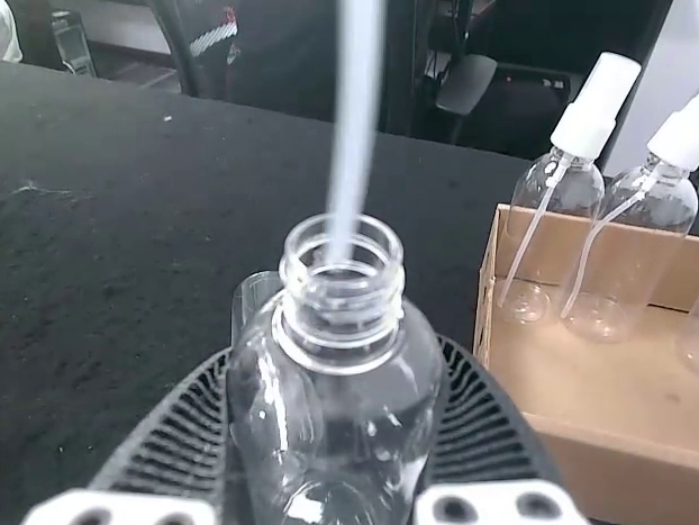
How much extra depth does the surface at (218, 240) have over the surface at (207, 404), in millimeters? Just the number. 222
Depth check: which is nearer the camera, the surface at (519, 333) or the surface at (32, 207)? surface at (519, 333)
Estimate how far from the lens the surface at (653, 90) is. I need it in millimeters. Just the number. 1564
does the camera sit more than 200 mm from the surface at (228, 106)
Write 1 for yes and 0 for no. 1
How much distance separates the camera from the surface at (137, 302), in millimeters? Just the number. 286
